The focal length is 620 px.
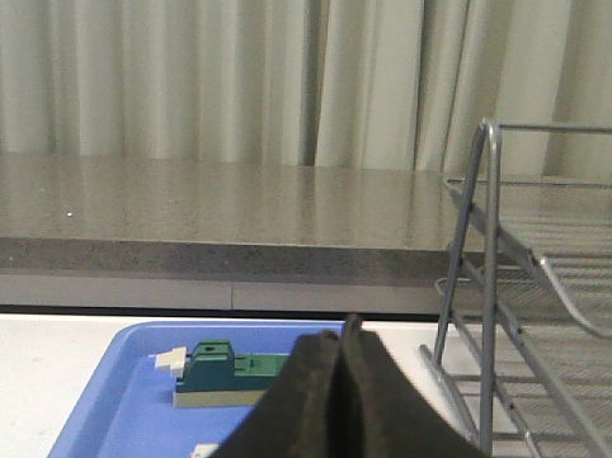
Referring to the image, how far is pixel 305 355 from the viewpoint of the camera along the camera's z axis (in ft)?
0.361

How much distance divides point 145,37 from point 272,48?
23.1cm

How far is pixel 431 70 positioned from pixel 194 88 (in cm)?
45.7

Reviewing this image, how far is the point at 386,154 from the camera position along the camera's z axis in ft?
4.075

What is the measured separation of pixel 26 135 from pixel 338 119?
0.591 m

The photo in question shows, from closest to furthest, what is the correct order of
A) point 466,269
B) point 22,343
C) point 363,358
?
point 363,358 < point 466,269 < point 22,343

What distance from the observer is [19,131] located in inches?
47.27

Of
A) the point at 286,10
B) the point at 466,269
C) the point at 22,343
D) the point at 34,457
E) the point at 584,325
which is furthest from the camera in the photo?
the point at 286,10

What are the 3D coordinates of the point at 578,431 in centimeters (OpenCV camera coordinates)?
(15.1, 11.2, 34.0)

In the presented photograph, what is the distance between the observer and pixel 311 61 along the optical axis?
1.189 m

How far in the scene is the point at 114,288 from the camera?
2.484 feet

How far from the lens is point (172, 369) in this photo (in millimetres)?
549

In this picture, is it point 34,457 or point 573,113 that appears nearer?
point 34,457

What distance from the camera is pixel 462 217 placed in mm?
559

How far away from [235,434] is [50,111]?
1257mm

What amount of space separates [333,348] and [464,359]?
578 mm

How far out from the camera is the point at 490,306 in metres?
0.468

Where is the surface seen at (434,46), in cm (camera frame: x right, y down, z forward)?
(24.7, -35.0, 118.6)

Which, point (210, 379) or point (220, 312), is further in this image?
point (220, 312)

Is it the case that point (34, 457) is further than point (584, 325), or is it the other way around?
point (34, 457)

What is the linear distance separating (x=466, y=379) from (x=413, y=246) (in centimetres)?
19.7

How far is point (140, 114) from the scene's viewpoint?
1.208 m

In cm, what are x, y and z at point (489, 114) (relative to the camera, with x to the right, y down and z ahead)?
(36.9, -23.0, 124.0)
